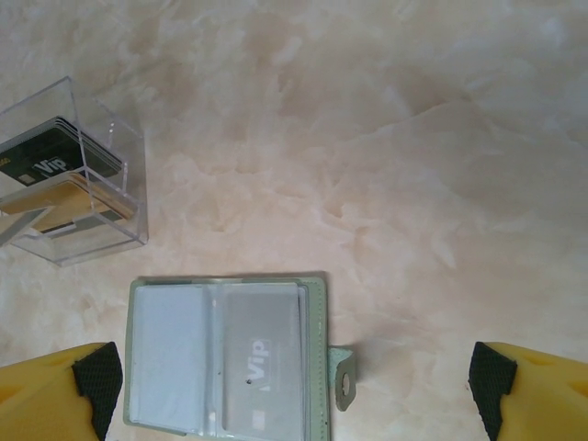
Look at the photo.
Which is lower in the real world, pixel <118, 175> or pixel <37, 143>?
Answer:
pixel <118, 175>
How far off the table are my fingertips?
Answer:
around 0.121 meters
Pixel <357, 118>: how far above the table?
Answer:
around 0.000 meters
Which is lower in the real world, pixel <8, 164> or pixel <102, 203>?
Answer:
pixel <102, 203>
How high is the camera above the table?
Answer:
around 0.211 meters
